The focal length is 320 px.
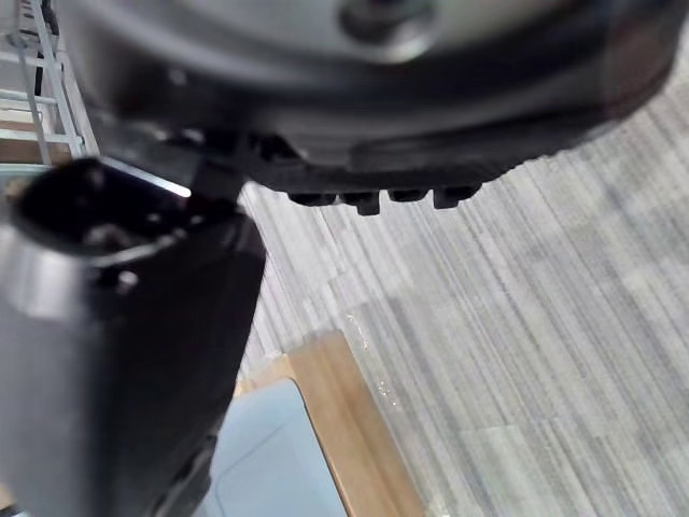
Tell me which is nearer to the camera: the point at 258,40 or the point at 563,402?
the point at 258,40

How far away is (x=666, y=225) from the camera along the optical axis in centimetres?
49.8

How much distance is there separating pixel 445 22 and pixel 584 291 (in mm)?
692

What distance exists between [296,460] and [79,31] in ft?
2.801

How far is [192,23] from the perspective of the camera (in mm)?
35

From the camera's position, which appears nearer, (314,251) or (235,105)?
(235,105)

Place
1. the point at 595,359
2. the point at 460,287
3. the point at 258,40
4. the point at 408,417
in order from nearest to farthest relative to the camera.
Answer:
the point at 258,40, the point at 595,359, the point at 460,287, the point at 408,417

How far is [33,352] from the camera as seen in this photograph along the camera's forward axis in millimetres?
40

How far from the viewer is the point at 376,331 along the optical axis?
0.934 meters

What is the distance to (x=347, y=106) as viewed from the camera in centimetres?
4.0

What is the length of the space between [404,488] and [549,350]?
21.68 inches

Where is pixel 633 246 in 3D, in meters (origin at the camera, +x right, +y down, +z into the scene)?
(0.467, -0.032, 0.529)

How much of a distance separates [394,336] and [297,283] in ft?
1.346

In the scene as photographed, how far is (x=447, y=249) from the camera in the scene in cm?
73.2

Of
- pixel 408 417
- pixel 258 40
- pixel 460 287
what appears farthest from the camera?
pixel 408 417

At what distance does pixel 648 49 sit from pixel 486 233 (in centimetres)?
67.7

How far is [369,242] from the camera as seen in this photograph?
0.875 meters

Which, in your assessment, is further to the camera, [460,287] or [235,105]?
[460,287]

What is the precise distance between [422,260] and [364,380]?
418 mm

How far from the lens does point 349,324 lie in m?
1.004

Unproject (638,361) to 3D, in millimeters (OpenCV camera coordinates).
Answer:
(497, 164, 552)

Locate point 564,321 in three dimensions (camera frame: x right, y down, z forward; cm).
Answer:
(40.8, 10.6, 61.5)

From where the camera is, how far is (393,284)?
2.798 ft
